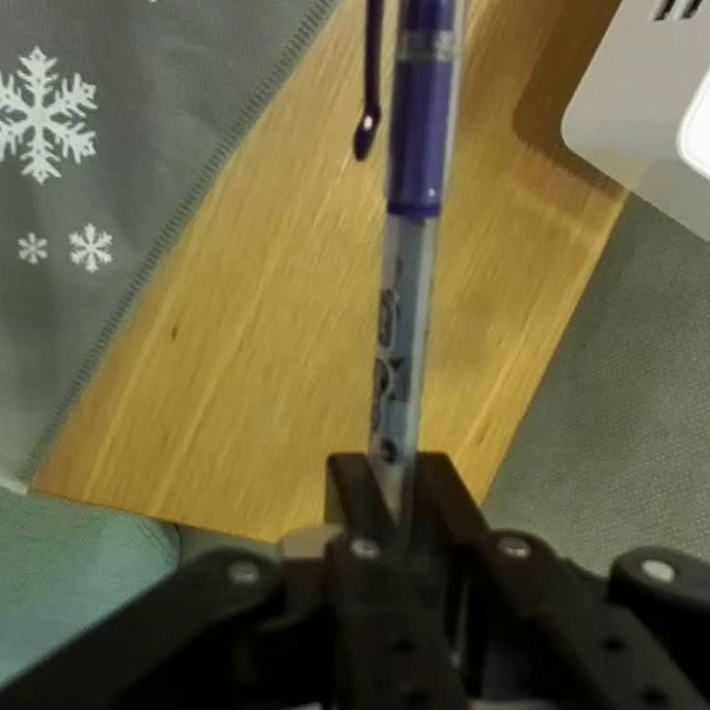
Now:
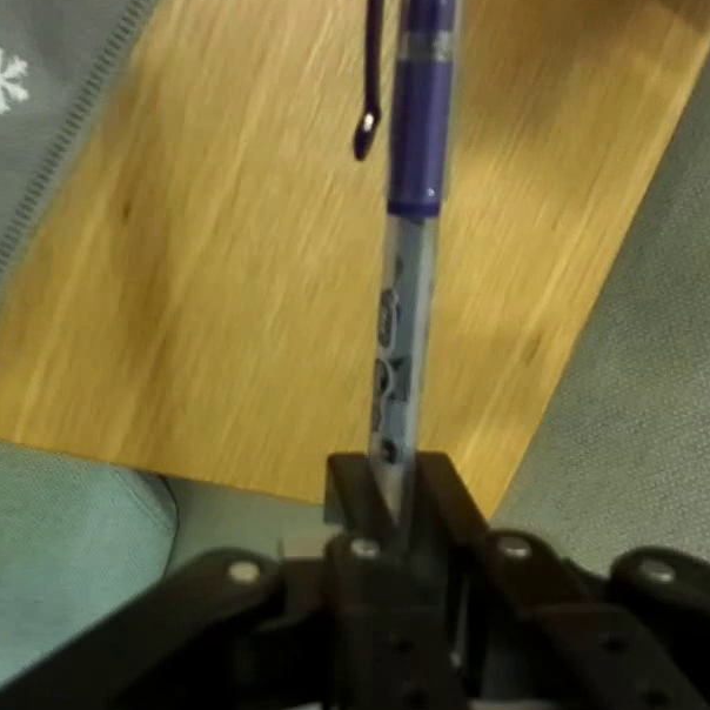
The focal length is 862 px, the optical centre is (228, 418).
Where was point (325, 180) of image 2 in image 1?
[322, 310]
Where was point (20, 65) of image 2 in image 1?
[107, 238]
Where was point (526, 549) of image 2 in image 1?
on the gripper
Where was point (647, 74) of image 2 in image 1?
[571, 230]
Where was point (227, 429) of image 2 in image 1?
[242, 493]
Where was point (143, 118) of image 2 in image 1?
[191, 269]
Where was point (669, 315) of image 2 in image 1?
[602, 399]
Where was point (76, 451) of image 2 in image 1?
[128, 509]
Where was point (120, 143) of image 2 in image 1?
[173, 287]
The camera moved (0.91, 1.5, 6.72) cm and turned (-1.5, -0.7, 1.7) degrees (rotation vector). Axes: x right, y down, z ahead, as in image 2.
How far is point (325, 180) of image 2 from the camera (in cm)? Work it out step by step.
In image 1: (322, 310)
Lens distortion: small
Without the rotation = (322, 310) rotated by (1.5, 0.7, -1.7) degrees = (329, 284)
Shift in y = 284 − 180 = 104 px
Pixels from centre = 284 − 418 = -134 px
Depth = (focal length × move down − pixels from centre × move ahead) ÷ shift = (862 × 1.5 − (-134) × 6.72) ÷ 104 = (1293 − (-900.48)) ÷ 104 = 2193.48 ÷ 104 = 21.1 cm
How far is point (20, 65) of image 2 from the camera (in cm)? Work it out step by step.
In image 1: (107, 238)
Lens distortion: small
Without the rotation = (107, 238) rotated by (1.5, 0.7, -1.7) degrees = (111, 218)
Shift in y = 218 − 65 = 153 px
Pixels from centre = 218 − 418 = -200 px
Depth = (focal length × move down − pixels from centre × move ahead) ÷ shift = (862 × 1.5 − (-200) × 6.72) ÷ 153 = (1293 − (-1344)) ÷ 153 = 2637 ÷ 153 = 17.2 cm
